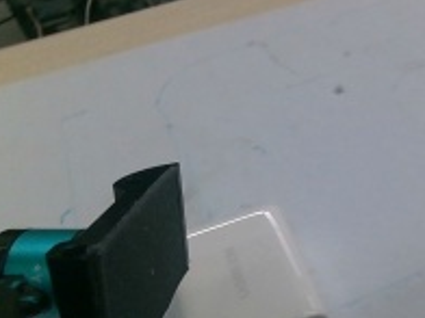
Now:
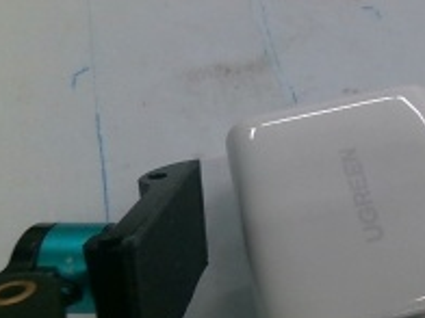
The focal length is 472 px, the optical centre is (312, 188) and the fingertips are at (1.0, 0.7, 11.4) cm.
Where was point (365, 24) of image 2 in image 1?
[256, 159]
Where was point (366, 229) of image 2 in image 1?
[239, 291]
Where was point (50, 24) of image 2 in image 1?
[42, 182]
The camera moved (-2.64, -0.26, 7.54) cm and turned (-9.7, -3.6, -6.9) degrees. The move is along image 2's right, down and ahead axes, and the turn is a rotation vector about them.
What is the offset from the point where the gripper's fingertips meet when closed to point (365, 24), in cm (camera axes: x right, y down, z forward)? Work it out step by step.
In image 1: (256, 159)
Lens distortion: small
Corrected for the turn = (256, 159) rotated by (9.7, 3.6, 6.9) degrees = (294, 73)
Disparity in x = 294 − 365 = -71 px
Pixels from centre = 294 − 312 = -18 px
Depth = (focal length × move right − pixels from centre × move ahead) / disparity = (472 × (-2.64) − (-18) × 7.54) / (-71) = (-1246.08 − (-135.72)) / (-71) = -1110.36 / (-71) = 15.6 cm
Right of the camera = (x − centre x) × depth / focal length = (365 − 312) × 15.6 / 472 = 1.8 cm
Down from the camera = (y − centre y) × depth / focal length = (24 − 188) × 15.6 / 472 = -5.4 cm
From the fingertips = (right, down, depth) − fingertips = (1.8, -5.4, 15.6) − (1.0, 0.7, 11.4) = (0.8, -6.1, 4.2) cm
Is that point where the fingertips would close? no
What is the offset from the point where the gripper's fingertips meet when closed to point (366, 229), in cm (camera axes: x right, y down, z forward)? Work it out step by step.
In image 1: (239, 291)
Lens distortion: small
Corrected for the turn = (239, 291) rotated by (9.7, 3.6, 6.9) degrees = (264, 202)
Disparity in x = 264 − 366 = -102 px
Pixels from centre = 264 − 312 = -48 px
Depth = (focal length × move right − pixels from centre × move ahead) / disparity = (472 × (-2.64) − (-48) × 7.54) / (-102) = (-1246.08 − (-361.92)) / (-102) = -884.16 / (-102) = 8.7 cm
Right of the camera = (x − centre x) × depth / focal length = (366 − 312) × 8.7 / 472 = 1.0 cm
Down from the camera = (y − centre y) × depth / focal length = (229 − 188) × 8.7 / 472 = 0.8 cm
From the fingertips = (right, down, depth) − fingertips = (1.0, 0.8, 8.7) − (1.0, 0.7, 11.4) = (0.0, 0.1, -2.7) cm
Is that point where the fingertips would close? maybe
